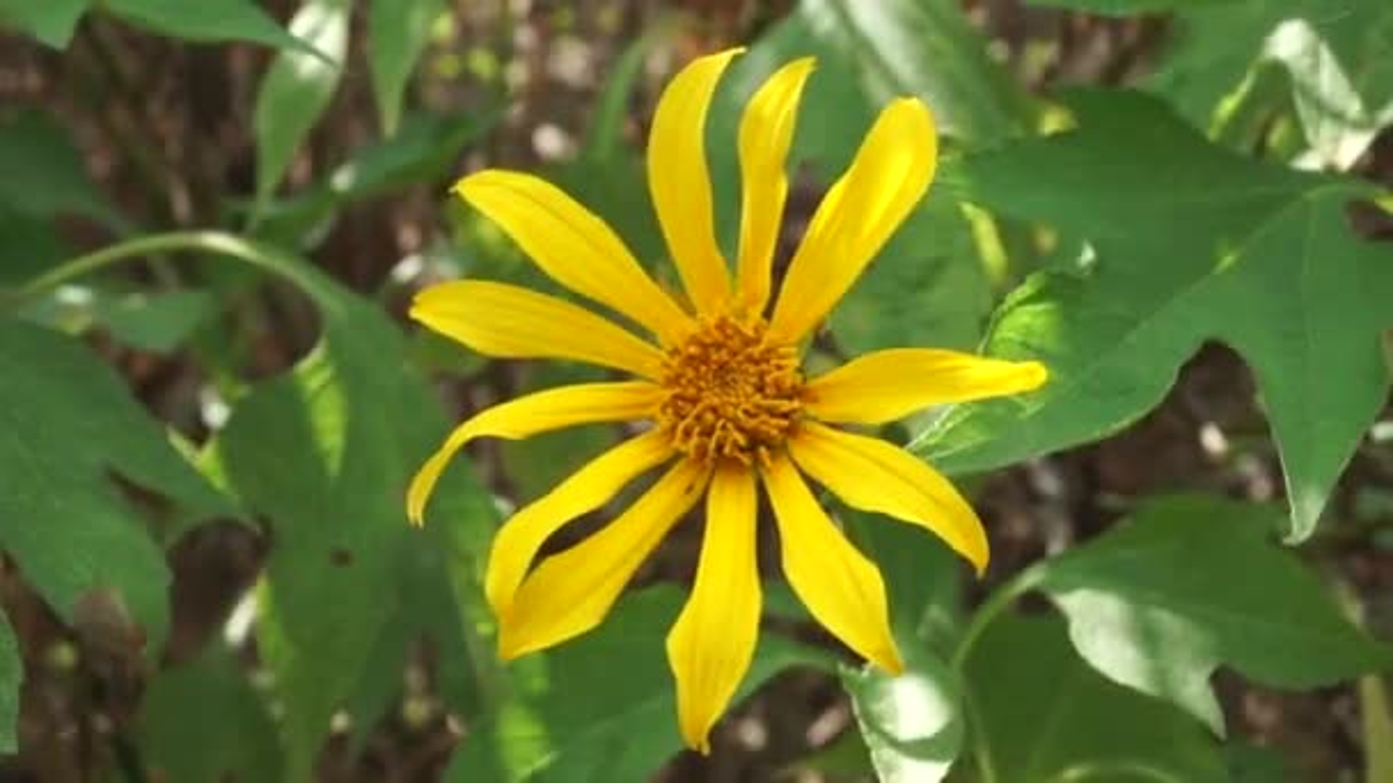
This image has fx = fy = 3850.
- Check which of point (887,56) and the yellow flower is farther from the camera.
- point (887,56)
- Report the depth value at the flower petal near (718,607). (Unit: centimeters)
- 55.0 centimetres
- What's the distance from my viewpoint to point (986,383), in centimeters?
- 53.8 centimetres
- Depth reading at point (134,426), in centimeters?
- 62.8 centimetres
